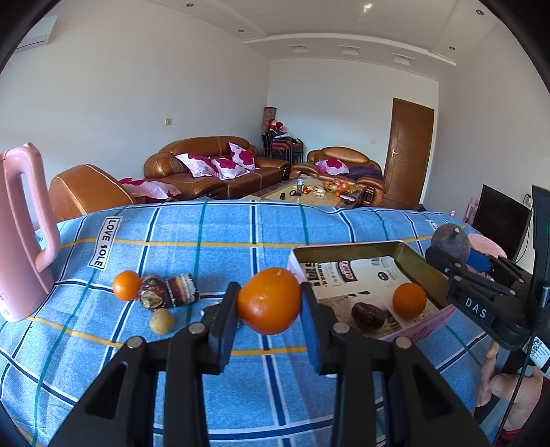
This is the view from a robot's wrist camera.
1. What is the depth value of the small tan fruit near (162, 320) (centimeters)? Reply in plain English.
The estimated depth of the small tan fruit near (162, 320) from the camera is 17 cm.
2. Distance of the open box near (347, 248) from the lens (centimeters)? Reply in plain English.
The estimated depth of the open box near (347, 248) from the camera is 29 cm.
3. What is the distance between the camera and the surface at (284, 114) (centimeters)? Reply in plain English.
From the viewpoint of this photo, the surface at (284, 114) is 398 cm away.
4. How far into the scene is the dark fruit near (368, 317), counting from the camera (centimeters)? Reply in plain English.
The distance from the camera to the dark fruit near (368, 317) is 18 cm.
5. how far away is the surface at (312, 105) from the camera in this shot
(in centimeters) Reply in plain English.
The depth of the surface at (312, 105) is 369 cm.
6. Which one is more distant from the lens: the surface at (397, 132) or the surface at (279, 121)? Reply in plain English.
Comparing the surface at (397, 132) with the surface at (279, 121), the object at greater depth is the surface at (279, 121).
